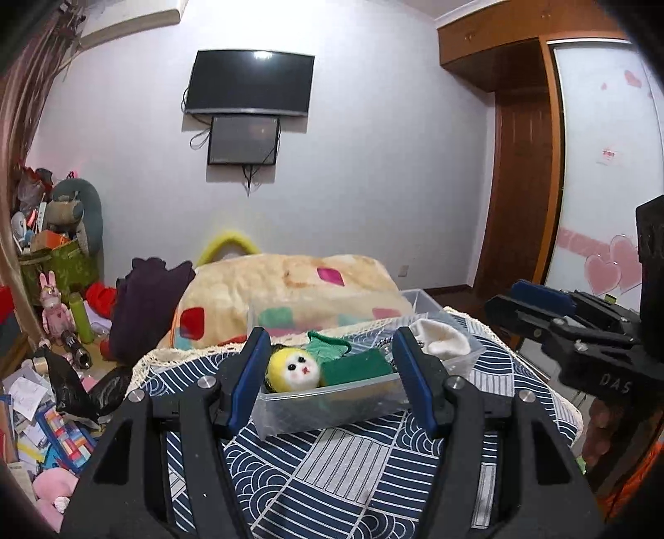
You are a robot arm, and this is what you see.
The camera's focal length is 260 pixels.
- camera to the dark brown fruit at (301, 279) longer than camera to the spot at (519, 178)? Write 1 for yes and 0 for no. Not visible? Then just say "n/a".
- n/a
